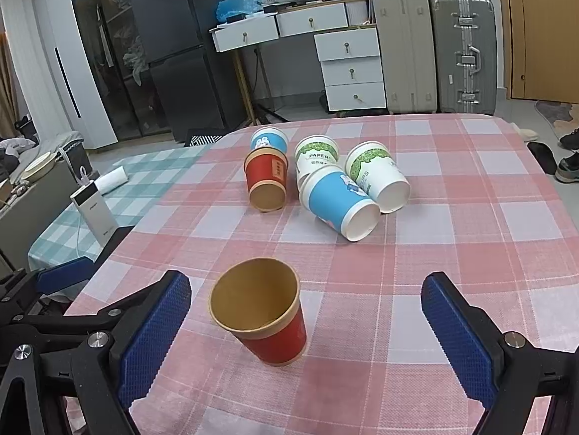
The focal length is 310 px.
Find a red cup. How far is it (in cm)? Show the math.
Pixel: (265, 165)
Edge pixels: (246, 179), (286, 179)
Size in the image = 286 − 246 = 40 px
True size ≈ 6.1 cm
Distance = focal length × true size ÷ size in the image = 310 × 6.1 ÷ 40 = 47.3 cm
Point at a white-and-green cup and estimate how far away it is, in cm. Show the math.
Pixel: (370, 165)
Edge pixels: (355, 147), (406, 203)
Size in the image = √((406 − 355)² + (203 − 147)²) = 76 px
True size ≈ 10.7 cm
Distance = focal length × true size ÷ size in the image = 310 × 10.7 ÷ 76 = 43.6 cm
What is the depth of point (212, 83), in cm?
203.2
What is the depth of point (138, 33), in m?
1.917
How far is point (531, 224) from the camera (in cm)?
31.7
